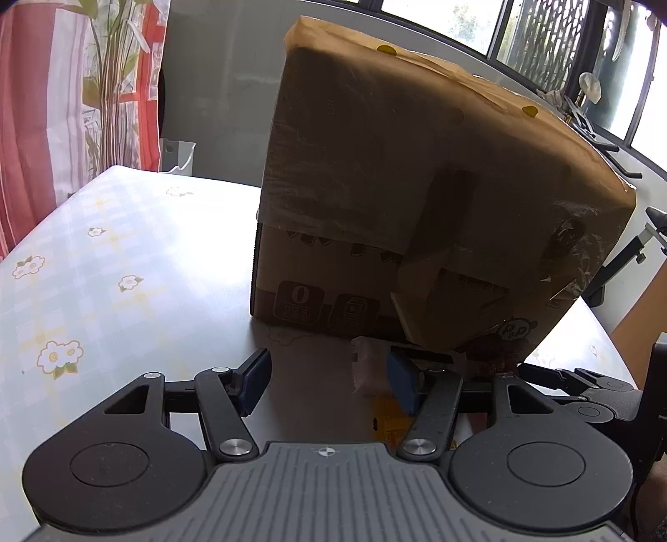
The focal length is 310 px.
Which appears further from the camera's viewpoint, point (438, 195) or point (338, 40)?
point (438, 195)

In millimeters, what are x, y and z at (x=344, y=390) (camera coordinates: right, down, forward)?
(13, 84, 230)

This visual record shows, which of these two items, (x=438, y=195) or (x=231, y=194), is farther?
(x=231, y=194)

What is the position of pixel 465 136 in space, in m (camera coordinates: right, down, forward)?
(0.077, -0.081, 0.150)

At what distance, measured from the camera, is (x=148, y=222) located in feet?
1.097

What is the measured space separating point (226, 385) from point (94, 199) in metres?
0.422

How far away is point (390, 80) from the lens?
0.444 ft

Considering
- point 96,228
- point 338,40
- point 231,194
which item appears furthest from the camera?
point 231,194

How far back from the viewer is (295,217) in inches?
7.75

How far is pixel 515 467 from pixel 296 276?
196mm

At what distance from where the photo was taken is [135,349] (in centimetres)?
20.8

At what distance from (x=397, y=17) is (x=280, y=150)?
1557mm

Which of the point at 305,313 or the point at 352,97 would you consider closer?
the point at 352,97

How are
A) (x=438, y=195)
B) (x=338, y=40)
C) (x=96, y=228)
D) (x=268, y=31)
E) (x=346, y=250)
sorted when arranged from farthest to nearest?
(x=268, y=31), (x=96, y=228), (x=346, y=250), (x=438, y=195), (x=338, y=40)

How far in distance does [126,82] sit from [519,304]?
72.4 centimetres

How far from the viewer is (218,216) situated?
1.237 ft

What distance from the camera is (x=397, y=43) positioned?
1.087 metres

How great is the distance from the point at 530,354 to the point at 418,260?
232 mm

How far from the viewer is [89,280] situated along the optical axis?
0.241 m

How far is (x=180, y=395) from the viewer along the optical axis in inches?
3.37

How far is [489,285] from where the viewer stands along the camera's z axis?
0.701 ft

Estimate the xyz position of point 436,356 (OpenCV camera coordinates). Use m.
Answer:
(0.093, 0.064, 0.251)

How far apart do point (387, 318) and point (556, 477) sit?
8.23 inches
